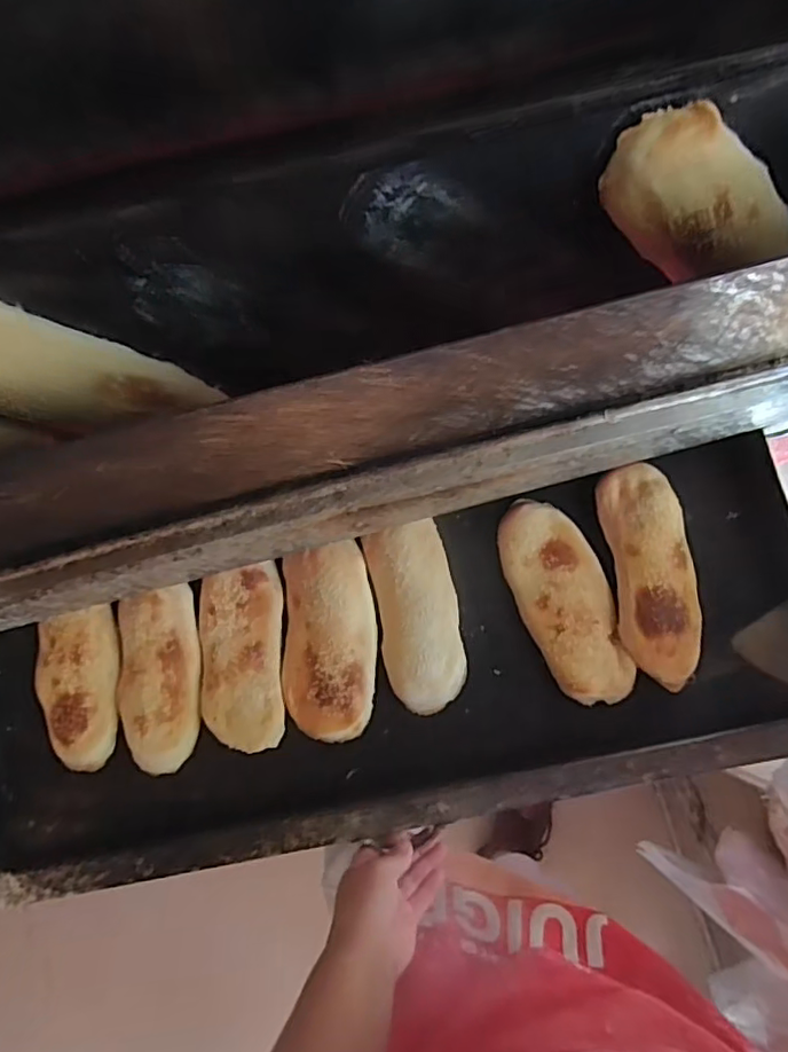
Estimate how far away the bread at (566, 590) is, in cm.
61.5
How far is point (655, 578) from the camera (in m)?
0.592
